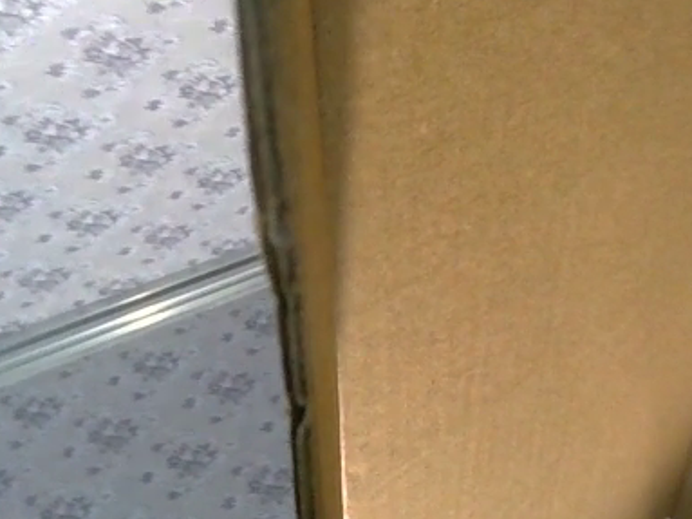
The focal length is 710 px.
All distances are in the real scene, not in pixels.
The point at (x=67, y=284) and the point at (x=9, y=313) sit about 65mm from each other.
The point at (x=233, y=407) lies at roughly 731mm from the camera.
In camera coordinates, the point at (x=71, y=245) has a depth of 679mm.
